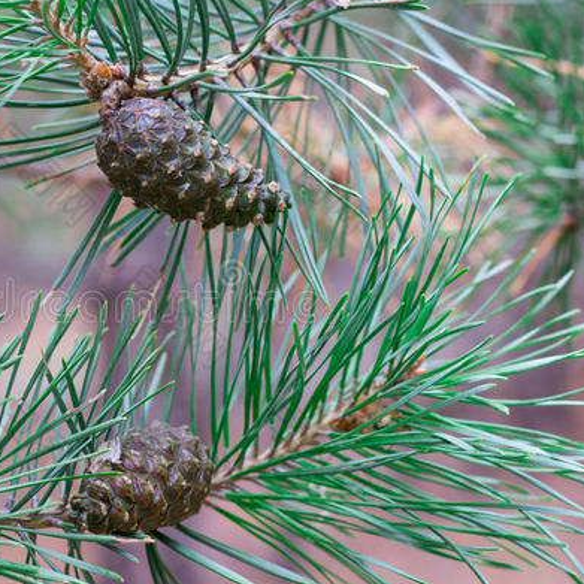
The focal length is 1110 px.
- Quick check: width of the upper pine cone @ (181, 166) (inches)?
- 0.8 inches
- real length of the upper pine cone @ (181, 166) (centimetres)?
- 4.2 centimetres
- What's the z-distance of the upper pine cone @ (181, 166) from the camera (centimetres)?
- 23.4 centimetres
